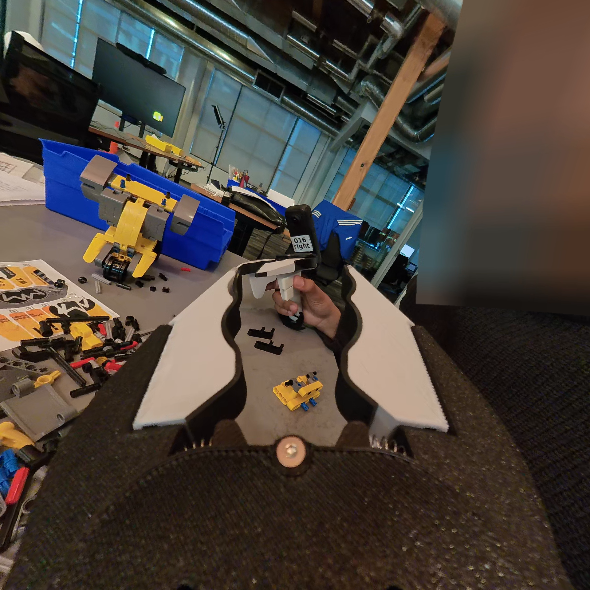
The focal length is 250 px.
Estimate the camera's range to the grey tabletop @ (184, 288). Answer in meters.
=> 0.388 m
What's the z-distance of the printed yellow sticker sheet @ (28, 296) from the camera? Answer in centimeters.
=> 23.8 cm
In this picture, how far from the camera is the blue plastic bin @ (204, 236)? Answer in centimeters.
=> 44.5 cm
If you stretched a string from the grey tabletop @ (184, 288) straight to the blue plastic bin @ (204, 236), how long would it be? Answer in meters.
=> 0.110 m
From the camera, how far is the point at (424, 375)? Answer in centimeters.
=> 7.3 cm
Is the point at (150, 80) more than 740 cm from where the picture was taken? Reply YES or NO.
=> NO
